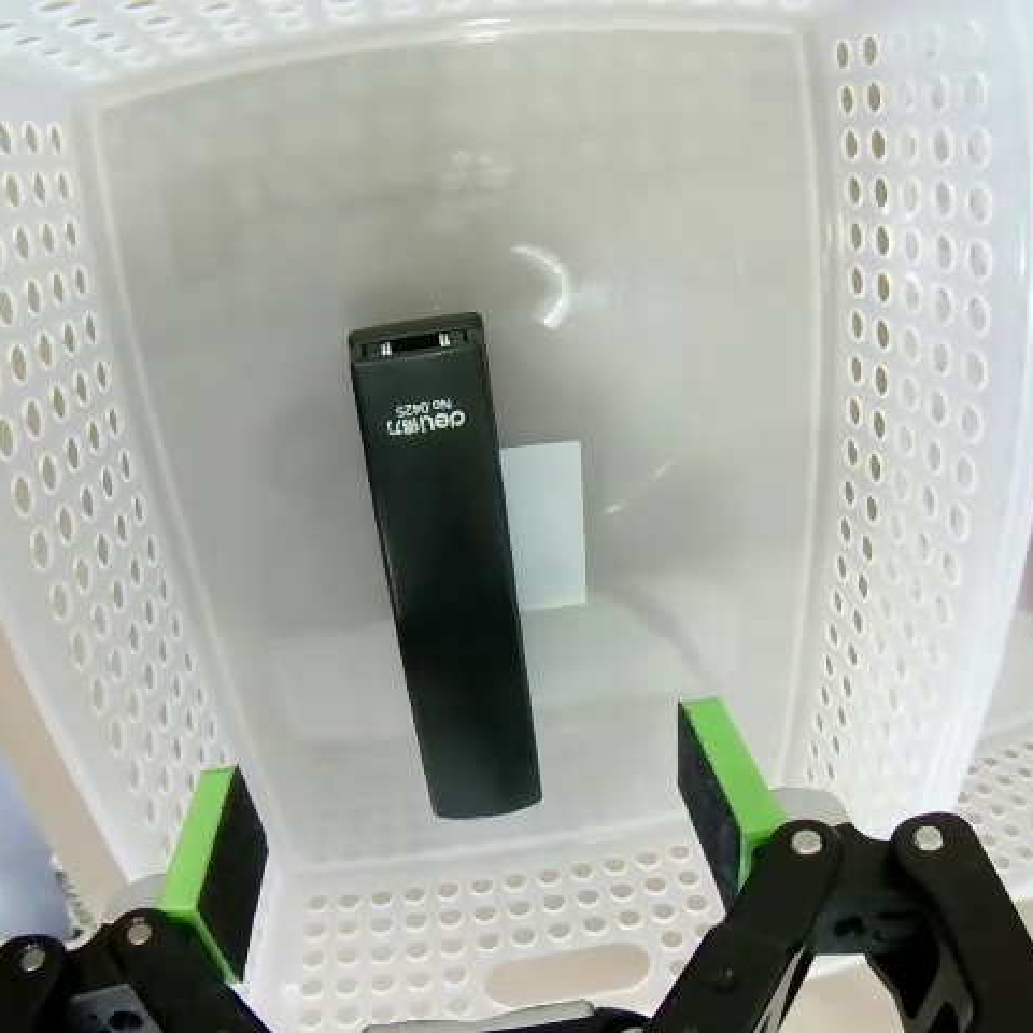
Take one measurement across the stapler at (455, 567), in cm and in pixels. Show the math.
True size ≈ 2.7 cm
Opposite edges: (387, 577), (513, 560)
Size in pixels = √((513 − 387)² + (577 − 560)²) = 127 px
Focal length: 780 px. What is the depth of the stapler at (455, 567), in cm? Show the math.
Depth = focal length × true size ÷ size in pixels = 780 × 2.7 ÷ 127 = 16.6 cm
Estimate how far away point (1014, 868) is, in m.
0.21
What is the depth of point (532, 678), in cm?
23.2
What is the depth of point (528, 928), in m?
0.24
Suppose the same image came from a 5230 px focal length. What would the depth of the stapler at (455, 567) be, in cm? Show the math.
Depth = focal length × true size ÷ size in pixels = 5230 × 2.7 ÷ 127 = 111.2 cm
